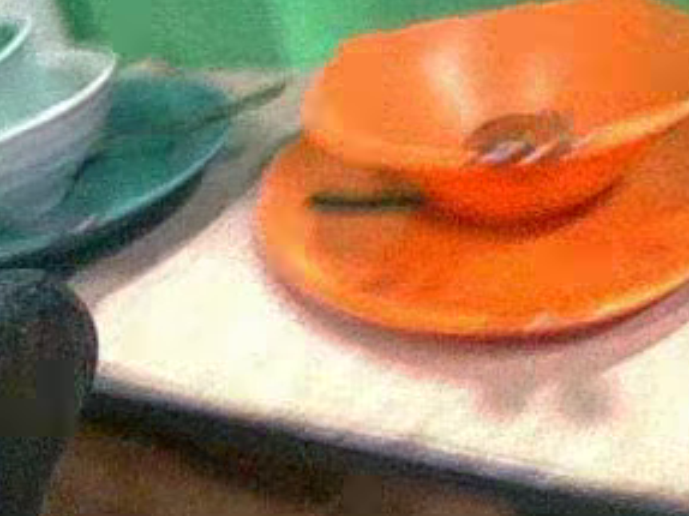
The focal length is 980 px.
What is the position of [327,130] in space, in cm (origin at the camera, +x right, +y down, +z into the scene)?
(-0.7, -5.3, 40.8)

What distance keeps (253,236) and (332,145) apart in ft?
0.24

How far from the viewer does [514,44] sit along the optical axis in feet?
1.58

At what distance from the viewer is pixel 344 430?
322 mm

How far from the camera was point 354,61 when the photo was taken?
0.47 m

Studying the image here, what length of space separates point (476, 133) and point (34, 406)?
400mm

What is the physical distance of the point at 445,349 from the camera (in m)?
0.35

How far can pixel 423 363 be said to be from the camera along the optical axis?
0.34 m

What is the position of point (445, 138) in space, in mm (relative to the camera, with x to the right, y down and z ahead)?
(47, -57, 468)

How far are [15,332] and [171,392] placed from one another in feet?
0.93

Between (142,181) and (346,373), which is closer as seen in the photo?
(346,373)

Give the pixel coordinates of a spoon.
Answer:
(510,138)

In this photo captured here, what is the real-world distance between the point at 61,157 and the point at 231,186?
85 mm

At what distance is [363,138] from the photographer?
429 mm

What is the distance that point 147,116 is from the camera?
558 millimetres

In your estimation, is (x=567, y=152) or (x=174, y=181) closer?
(x=567, y=152)

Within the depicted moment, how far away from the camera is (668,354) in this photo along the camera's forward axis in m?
0.32
